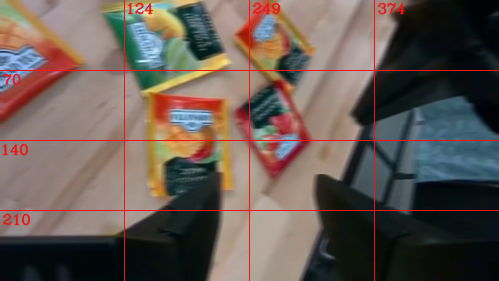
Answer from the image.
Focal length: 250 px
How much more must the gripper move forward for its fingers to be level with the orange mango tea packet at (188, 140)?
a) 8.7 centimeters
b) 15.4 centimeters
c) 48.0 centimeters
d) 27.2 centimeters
a
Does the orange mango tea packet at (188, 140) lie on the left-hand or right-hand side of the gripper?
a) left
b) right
a
